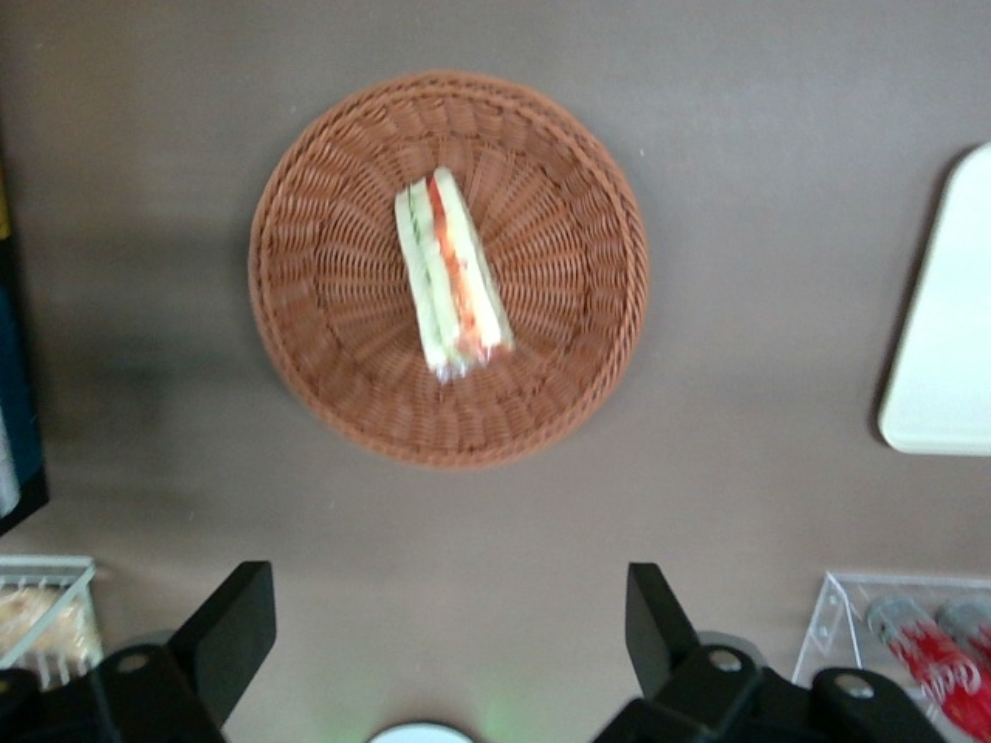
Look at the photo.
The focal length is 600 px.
Looking at the gripper, is the sandwich at pixel 449,277 off to its left or its right?
Answer:
left
wrist view, how much up or down to line the jaws with the sandwich at pixel 449,277? (Unit: centimetres) Count down as positive.
Answer:
-7.9
Tell me the along-axis distance from the gripper's tips to the sandwich at pixel 449,277. (Unit: centimetres)
Answer:
25.4
